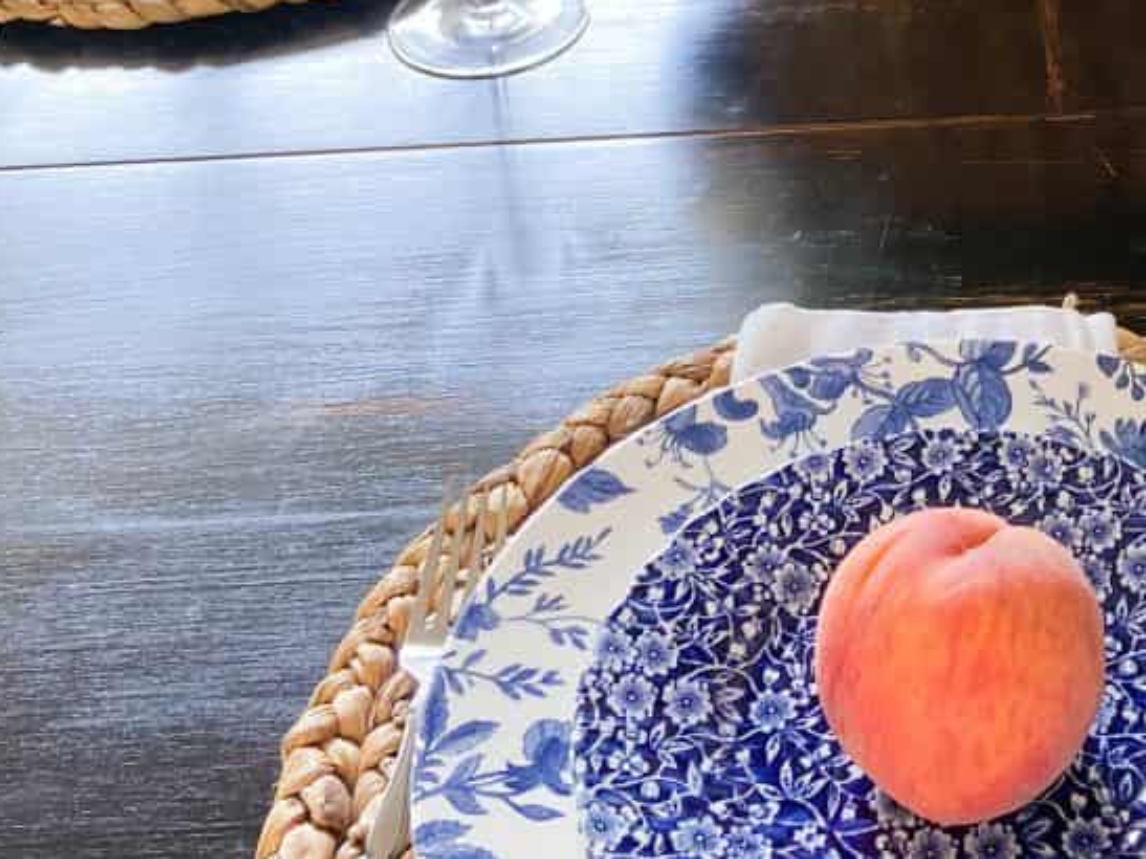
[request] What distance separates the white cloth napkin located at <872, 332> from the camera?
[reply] 980 millimeters
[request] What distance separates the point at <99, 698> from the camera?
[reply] 901 millimeters
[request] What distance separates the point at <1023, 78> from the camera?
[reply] 1141 millimeters
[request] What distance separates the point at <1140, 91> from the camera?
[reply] 1135 millimeters
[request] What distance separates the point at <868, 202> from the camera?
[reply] 1079 millimeters
